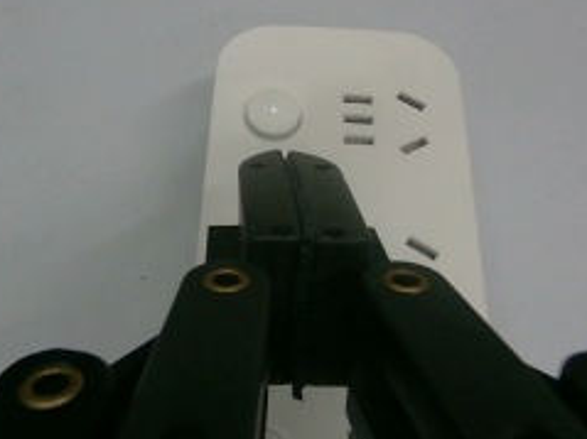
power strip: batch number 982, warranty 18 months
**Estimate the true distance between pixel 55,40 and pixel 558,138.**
17.9 cm

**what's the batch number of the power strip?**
the power strip's batch number is 982.

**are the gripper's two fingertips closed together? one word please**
yes

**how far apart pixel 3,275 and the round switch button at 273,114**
9.1 cm

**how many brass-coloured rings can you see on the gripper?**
three of them

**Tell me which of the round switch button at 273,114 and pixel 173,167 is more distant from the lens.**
pixel 173,167

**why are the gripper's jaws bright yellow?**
they're black, not yellow

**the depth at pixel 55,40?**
18.7 cm

